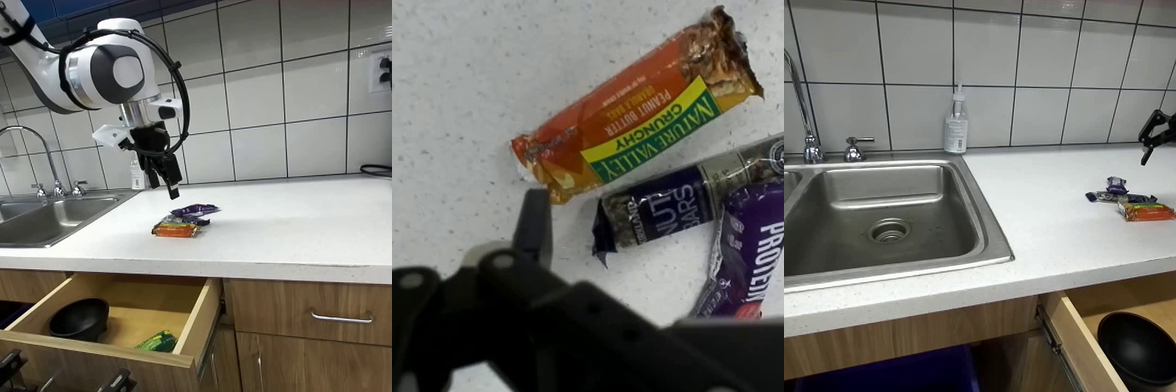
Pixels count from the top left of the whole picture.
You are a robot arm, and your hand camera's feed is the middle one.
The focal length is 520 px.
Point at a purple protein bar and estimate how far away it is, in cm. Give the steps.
Pixel: (759, 239)
Endpoints: (719, 234), (779, 257)
Size in the image = sqrt((779 - 719)**2 + (257 - 234)**2) = 64 px
True size ~ 3.5 cm
Distance from the camera = focal length * true size / size in the image = 520 * 3.5 / 64 = 28.4 cm
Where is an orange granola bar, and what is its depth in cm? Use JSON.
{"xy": [636, 111], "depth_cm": 24.1}
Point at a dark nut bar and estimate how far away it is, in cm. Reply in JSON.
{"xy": [725, 173], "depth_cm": 28.0}
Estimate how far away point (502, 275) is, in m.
0.107
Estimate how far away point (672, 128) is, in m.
0.248
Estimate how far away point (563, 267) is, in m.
0.312
